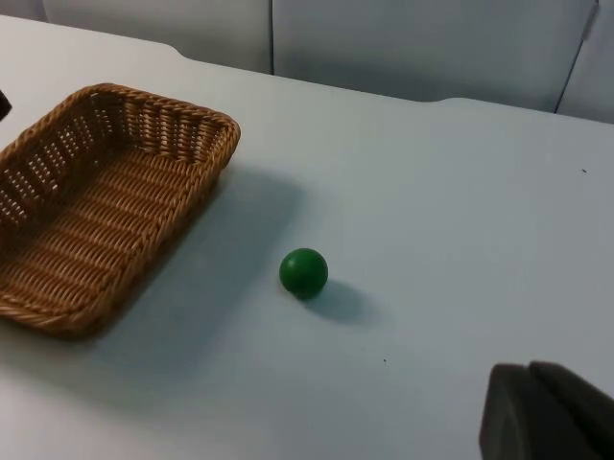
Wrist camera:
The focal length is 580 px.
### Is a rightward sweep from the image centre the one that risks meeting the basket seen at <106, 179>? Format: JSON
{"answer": "no"}

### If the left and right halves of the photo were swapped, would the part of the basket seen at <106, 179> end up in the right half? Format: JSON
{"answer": "yes"}

